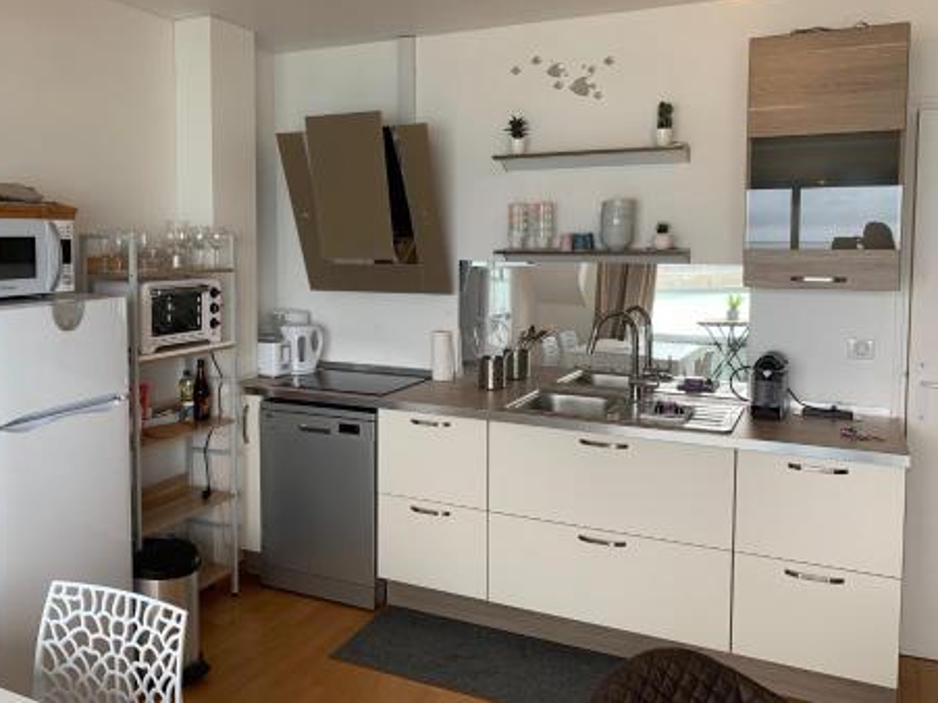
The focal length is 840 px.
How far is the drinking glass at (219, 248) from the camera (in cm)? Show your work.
Edges: (219, 227), (219, 267)
Real size ≈ 17.2 cm
Size in the image = 267 - 227 = 40 px
Depth = focal length · real size / size in the image = 840 · 17.2 / 40 = 361.2 cm
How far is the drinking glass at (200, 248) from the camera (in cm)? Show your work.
Edges: (200, 225), (200, 267)
Real size ≈ 17.5 cm
Size in the image = 267 - 225 = 42 px
Depth = focal length · real size / size in the image = 840 · 17.5 / 42 = 350.0 cm
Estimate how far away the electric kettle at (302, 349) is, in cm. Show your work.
Edges: (301, 323), (301, 375)
Real size ≈ 24.5 cm
Size in the image = 375 - 323 = 52 px
Depth = focal length · real size / size in the image = 840 · 24.5 / 52 = 395.8 cm
